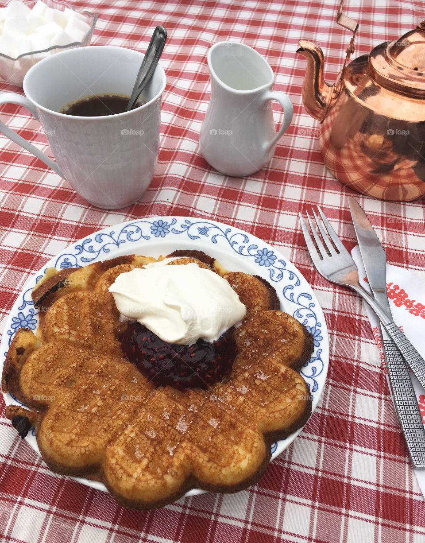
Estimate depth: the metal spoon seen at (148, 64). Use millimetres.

Close to 364 millimetres.

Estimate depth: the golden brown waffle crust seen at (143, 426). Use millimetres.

Close to 277 millimetres.

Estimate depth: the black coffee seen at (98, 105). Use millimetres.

Close to 381 millimetres.

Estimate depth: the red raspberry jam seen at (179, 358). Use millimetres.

Close to 290 millimetres.

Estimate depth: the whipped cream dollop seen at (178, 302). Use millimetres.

Close to 294 millimetres.

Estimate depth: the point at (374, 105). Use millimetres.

Close to 367 millimetres.

